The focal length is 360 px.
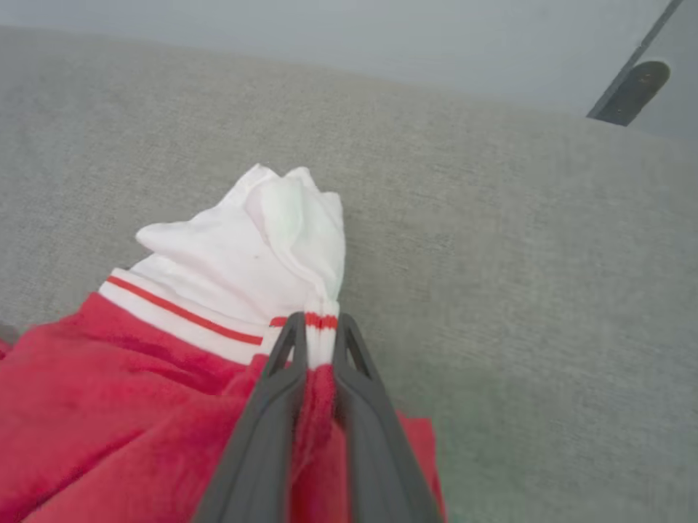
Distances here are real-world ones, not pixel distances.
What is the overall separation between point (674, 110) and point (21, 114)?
28.75 inches

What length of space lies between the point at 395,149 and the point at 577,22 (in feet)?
1.006

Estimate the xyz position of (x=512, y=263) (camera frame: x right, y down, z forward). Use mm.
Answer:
(83, 1, 194)

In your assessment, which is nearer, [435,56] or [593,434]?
[593,434]

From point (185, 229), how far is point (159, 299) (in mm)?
34

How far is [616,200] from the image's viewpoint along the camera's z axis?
8.61 inches

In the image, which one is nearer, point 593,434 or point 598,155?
point 593,434

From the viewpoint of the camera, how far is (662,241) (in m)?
0.208

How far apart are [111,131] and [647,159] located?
34.5 cm

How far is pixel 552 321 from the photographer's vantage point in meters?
0.182

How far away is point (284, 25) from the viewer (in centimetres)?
46.1

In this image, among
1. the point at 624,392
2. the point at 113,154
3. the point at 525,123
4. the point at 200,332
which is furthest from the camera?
the point at 525,123

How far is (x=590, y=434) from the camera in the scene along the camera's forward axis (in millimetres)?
161

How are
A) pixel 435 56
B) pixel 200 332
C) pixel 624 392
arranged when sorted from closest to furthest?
1. pixel 200 332
2. pixel 624 392
3. pixel 435 56

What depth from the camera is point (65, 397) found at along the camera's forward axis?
0.419 feet

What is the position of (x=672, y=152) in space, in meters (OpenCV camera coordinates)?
(0.205, -0.069, 0.241)

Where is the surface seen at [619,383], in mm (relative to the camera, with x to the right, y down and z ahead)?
(121, 55, 171)

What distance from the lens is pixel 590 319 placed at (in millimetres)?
184

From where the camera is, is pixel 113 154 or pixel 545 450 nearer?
pixel 545 450

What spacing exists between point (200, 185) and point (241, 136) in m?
0.044

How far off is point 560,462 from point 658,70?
1.750 feet

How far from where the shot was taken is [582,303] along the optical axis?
18.7 cm

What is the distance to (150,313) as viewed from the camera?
0.501 ft
